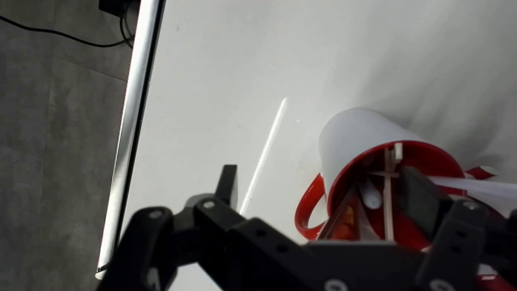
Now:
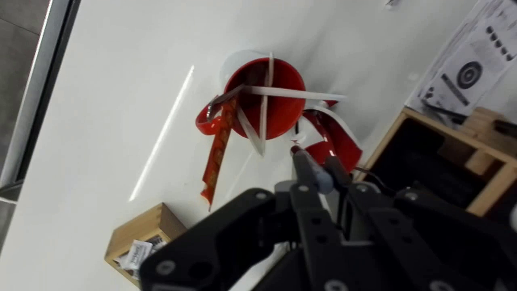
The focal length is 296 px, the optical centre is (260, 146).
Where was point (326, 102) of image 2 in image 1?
[474, 176]
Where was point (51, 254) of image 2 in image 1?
out of view
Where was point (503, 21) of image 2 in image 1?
out of view
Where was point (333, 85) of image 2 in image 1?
[482, 146]
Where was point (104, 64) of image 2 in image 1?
[177, 149]
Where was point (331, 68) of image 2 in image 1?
[477, 123]
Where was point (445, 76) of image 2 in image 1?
out of view
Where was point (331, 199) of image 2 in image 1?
on the gripper
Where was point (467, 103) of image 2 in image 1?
out of view
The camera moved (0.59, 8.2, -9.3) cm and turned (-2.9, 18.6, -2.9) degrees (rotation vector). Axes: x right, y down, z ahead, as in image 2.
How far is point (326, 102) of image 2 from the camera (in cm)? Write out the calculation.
In image 1: (474, 176)
Lens distortion: small
With the camera's turn undone = (474, 176) rotated by (2.9, -18.6, 2.9) degrees = (350, 164)
Shift in y = 164 - 102 = 62 px
Pixels from centre = 164 - 146 = 18 px
Depth = (focal length * move down - pixels from centre * move ahead) / shift = (296 * 8.2 - 18 * (-9.3)) / 62 = (2427.2 - (-167.4)) / 62 = 2594.6 / 62 = 41.8 cm
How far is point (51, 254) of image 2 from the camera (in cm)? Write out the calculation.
In image 1: out of view, so can't triangulate
Estimated depth ~ 46.1 cm
